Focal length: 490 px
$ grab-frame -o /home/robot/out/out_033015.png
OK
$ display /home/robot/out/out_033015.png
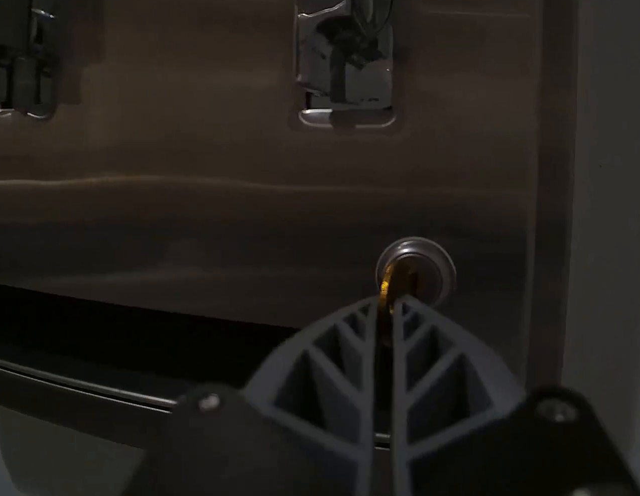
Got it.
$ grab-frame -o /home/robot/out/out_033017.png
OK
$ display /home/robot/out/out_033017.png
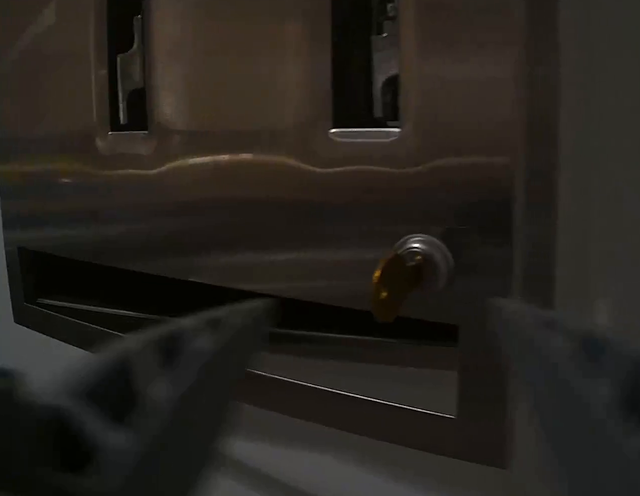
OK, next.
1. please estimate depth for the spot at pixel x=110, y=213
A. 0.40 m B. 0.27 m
B
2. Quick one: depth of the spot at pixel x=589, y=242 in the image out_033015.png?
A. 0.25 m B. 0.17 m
B
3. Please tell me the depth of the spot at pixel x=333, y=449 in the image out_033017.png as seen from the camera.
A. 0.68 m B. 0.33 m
B
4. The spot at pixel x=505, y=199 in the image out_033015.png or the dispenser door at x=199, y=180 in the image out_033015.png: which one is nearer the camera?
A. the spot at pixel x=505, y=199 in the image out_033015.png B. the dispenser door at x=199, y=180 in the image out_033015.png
A
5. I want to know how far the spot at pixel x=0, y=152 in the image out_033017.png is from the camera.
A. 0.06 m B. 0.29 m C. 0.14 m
B
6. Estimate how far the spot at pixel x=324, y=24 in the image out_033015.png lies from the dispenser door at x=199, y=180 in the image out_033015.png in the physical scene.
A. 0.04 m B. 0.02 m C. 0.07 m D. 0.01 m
C
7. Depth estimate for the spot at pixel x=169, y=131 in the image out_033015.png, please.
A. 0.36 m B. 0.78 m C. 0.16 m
C
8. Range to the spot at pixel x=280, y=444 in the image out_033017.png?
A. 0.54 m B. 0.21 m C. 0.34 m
C
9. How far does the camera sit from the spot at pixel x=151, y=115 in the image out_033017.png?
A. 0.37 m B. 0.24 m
B
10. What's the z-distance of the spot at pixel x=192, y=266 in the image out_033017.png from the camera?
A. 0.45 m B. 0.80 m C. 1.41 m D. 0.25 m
D
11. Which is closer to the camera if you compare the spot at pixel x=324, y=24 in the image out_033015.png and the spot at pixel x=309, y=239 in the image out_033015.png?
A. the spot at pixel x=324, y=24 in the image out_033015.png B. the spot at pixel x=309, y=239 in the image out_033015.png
A
